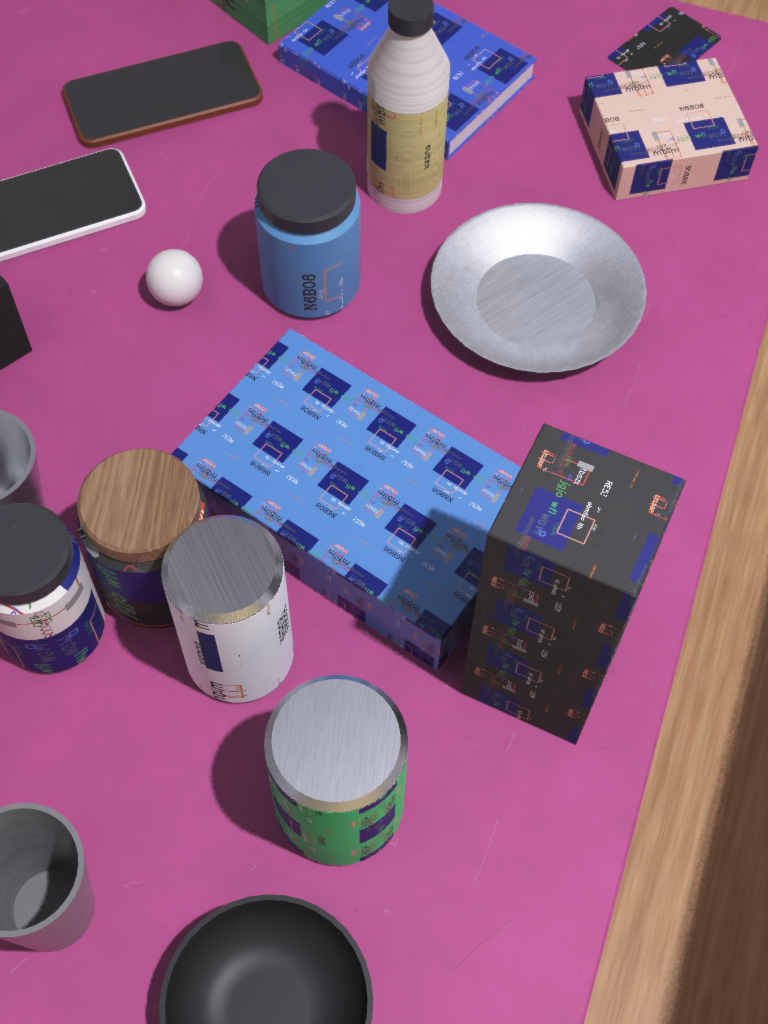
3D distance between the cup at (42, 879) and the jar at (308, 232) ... 0.43 meters
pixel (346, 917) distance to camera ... 0.74 meters
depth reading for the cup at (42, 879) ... 0.75 meters
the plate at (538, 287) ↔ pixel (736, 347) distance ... 0.15 meters
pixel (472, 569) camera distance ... 0.80 meters
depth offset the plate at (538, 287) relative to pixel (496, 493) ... 0.14 meters
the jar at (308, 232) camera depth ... 0.87 meters
